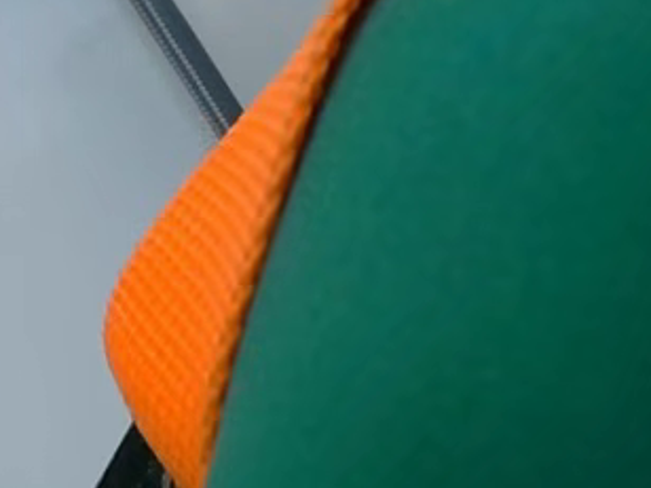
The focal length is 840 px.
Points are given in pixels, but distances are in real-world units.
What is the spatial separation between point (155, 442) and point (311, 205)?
0.081 ft

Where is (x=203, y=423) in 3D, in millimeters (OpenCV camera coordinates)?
(-10, 14, 65)

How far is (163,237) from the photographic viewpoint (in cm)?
7.4

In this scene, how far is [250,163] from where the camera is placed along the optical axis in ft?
0.22

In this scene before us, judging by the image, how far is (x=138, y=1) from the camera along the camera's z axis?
0.79 meters

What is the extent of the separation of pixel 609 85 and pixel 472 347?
0.02 meters

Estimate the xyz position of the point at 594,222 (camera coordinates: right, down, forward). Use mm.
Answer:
(18, -1, 61)

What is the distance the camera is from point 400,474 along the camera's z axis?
63 mm

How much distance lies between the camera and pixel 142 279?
74 millimetres

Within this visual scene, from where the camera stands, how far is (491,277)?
0.06m

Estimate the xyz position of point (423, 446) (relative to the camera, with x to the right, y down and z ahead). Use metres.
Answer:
(0.007, 0.015, 0.062)

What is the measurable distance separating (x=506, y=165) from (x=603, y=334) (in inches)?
0.53

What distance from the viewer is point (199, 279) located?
68 mm

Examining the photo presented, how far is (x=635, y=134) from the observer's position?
61mm

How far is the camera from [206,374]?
0.213ft

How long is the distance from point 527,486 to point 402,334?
1.3cm

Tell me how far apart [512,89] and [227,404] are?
0.104 feet
